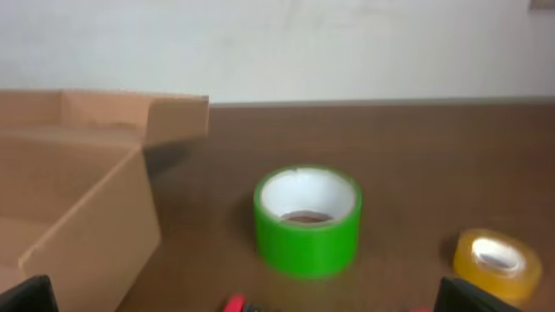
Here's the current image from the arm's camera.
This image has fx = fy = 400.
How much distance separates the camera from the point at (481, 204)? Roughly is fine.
It's 40 centimeters away.

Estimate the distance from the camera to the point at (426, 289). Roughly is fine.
That's 31 centimeters.

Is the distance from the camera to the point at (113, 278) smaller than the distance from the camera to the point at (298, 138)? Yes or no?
yes

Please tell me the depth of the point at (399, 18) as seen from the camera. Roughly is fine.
About 57 centimeters.

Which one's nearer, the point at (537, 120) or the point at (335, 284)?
The point at (335, 284) is in front.

